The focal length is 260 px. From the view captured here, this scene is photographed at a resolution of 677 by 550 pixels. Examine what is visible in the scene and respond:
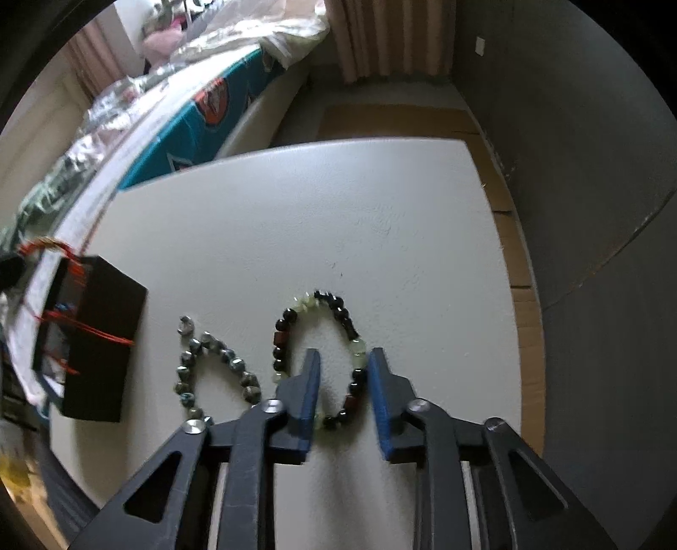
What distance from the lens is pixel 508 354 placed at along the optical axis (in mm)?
113

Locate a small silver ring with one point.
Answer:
[185, 325]

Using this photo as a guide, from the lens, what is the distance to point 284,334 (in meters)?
0.136

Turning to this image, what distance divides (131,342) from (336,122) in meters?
1.104

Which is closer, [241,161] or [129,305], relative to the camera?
[129,305]

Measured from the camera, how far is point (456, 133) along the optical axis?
837 mm

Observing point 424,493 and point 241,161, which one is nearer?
point 424,493

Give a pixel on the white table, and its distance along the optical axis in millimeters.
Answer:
(339, 212), 167 millimeters

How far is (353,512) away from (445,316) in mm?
113

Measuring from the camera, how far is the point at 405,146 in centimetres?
18.6

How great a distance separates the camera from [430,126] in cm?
87.2

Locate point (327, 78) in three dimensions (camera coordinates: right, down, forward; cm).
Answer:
(-7.8, -118.9, 109.8)

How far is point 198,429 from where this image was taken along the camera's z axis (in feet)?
0.206

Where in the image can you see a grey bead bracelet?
(212, 364)

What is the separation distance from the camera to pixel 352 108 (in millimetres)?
979

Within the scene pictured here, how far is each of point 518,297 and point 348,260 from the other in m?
0.600

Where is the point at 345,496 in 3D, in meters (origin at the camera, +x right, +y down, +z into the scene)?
(0.002, 0.101, 0.099)

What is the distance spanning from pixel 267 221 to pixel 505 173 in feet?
2.904

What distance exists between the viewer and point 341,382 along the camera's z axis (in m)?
0.125

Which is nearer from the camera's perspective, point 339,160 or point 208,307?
point 208,307
